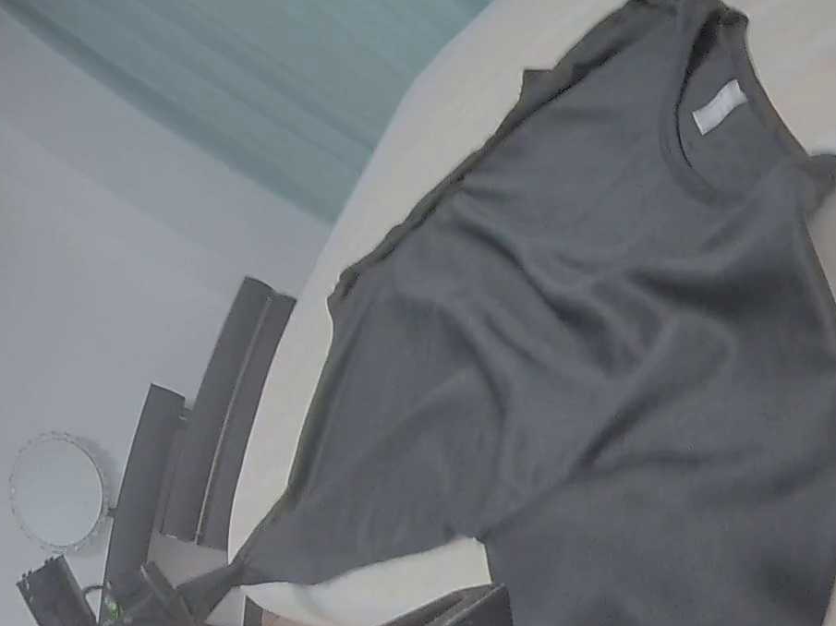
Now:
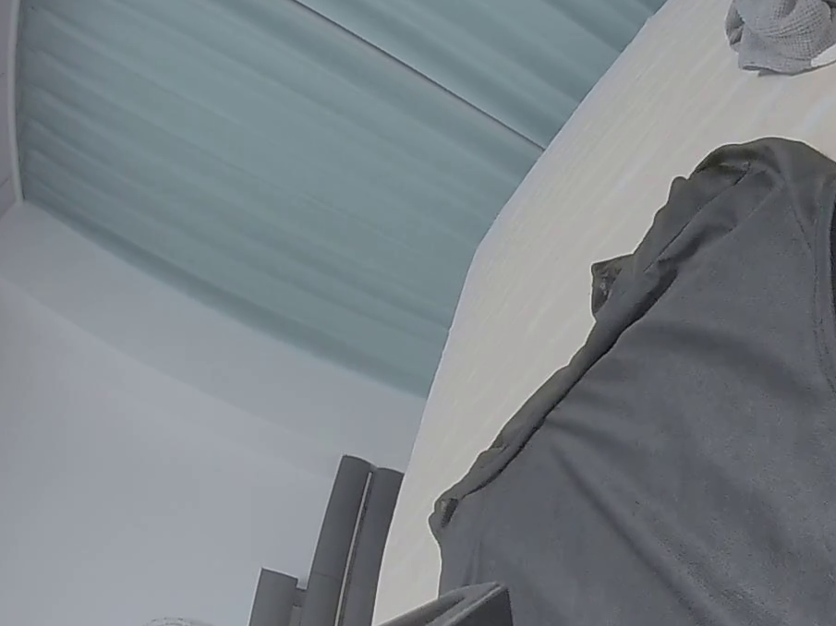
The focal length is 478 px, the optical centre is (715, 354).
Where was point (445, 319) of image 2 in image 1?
[373, 146]
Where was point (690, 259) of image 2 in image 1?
[599, 66]
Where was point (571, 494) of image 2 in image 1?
[453, 242]
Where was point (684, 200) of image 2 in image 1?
[608, 22]
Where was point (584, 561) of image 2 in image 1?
[450, 287]
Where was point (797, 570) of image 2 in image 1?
[600, 253]
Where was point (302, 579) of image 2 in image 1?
[189, 399]
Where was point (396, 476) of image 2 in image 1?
[291, 302]
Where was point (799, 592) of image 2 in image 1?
[597, 268]
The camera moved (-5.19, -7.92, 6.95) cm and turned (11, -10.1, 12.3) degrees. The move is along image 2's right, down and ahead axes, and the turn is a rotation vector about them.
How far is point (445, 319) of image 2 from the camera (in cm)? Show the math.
In image 1: (373, 146)
Lens distortion: too large to triangulate
Estimated depth ≈ 203.1 cm
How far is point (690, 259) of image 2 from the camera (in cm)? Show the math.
In image 1: (599, 66)
Lens distortion: too large to triangulate
Estimated depth ≈ 33.4 cm
